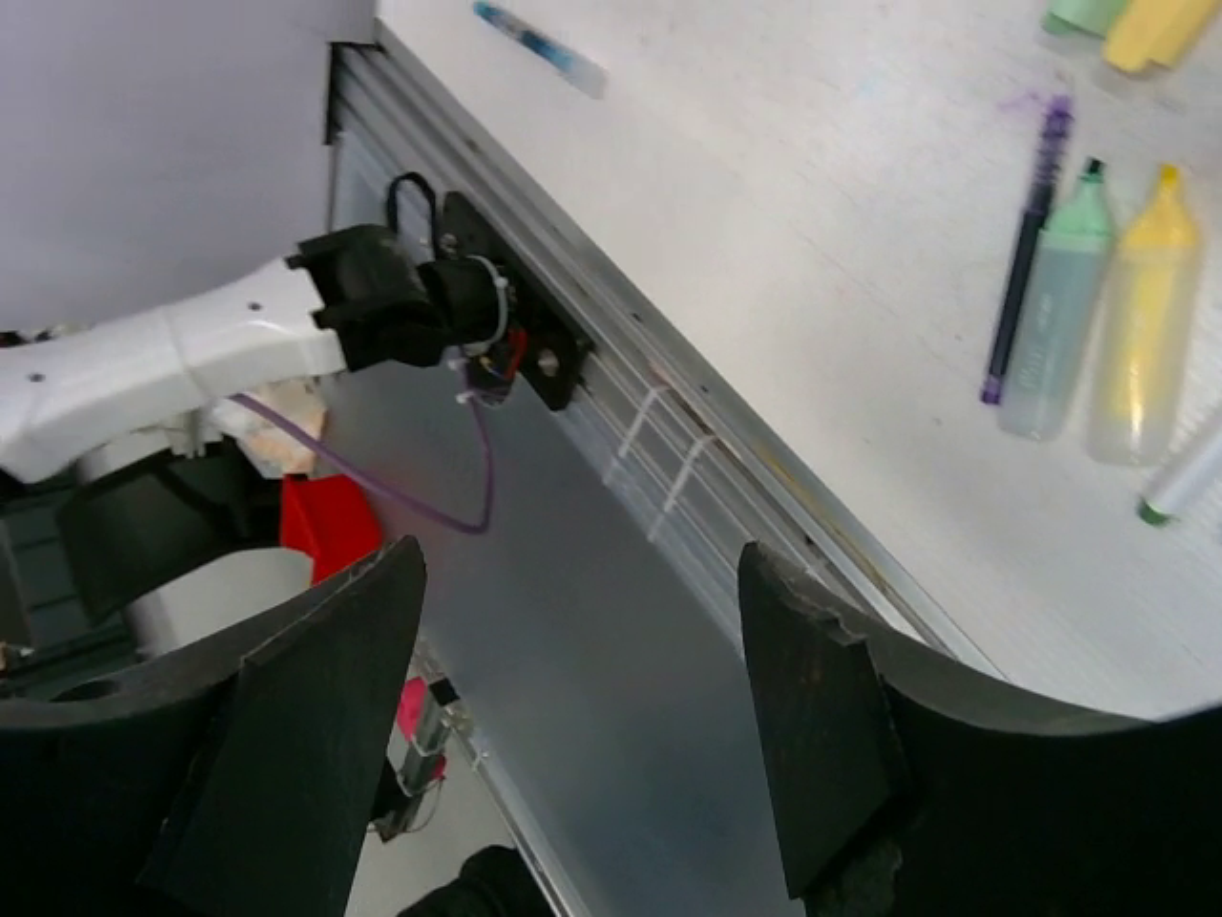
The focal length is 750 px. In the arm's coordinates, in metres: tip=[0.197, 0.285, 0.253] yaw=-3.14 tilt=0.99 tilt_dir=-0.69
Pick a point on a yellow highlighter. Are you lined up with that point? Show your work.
Yellow highlighter: at (1152, 297)
Where the gripper would land if lowered vertically: (1037, 393)
Gap right in the image ≈ 0.030 m
Gap up in the image ≈ 0.040 m
Image right, in the arm's axes = (cos(yaw), sin(yaw)) = (cos(-3.14), sin(-3.14)) = (-1.000, -0.002)
Image up, in the arm's axes = (-sin(yaw), cos(yaw)) = (0.002, -1.000)
Move = gap right × image right + gap up × image up = 0.030 × (-1.000, -0.002) + 0.040 × (0.002, -1.000) = (-0.030, -0.040) m
Target = tip + move = (0.197, 0.285) + (-0.030, -0.040) = (0.167, 0.245) m
Distance to move = √((-0.030)² + (-0.040)²) = 0.050 m
Lined up (within 0.02 m)? 0.050 ≥ 0.02, so no
